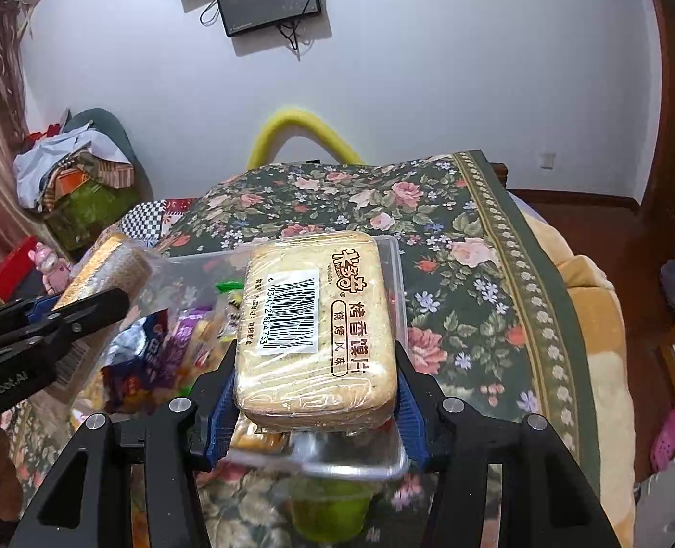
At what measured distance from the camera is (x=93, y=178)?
3.448ft

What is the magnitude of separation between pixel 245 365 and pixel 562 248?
0.343 metres

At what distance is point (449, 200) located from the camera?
392 mm

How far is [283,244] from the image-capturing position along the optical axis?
12.2 centimetres

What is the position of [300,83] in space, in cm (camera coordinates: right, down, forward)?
(-14.1, -81.0, 107.1)

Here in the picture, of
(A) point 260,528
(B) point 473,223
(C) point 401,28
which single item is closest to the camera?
(A) point 260,528

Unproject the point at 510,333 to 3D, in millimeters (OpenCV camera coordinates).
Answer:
(144, 48, 214)

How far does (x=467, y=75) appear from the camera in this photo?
0.971 m

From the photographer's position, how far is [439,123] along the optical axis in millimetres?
1151

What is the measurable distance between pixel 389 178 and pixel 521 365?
38.4 cm

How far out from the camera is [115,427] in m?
0.058

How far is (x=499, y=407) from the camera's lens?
0.172 m

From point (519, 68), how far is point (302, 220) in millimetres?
1282

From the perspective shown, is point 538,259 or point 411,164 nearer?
point 538,259

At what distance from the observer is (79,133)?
975 millimetres

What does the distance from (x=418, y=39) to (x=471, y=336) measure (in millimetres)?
1222

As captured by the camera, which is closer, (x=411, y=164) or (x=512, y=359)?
(x=512, y=359)

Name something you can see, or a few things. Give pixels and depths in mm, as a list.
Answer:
- wrapped bread-slice pack (317, 322): 98 mm
